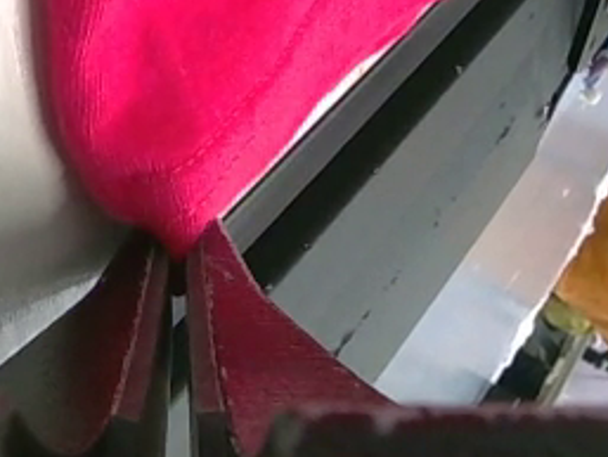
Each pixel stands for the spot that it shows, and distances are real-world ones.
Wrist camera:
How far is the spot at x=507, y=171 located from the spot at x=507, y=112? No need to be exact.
6 cm
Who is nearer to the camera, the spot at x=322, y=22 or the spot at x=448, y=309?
The spot at x=322, y=22
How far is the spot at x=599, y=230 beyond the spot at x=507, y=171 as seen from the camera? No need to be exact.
214 cm
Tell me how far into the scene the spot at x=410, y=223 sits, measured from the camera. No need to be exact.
29 cm
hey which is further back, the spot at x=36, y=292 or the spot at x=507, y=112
The spot at x=507, y=112
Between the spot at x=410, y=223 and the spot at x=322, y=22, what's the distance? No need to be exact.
15 cm
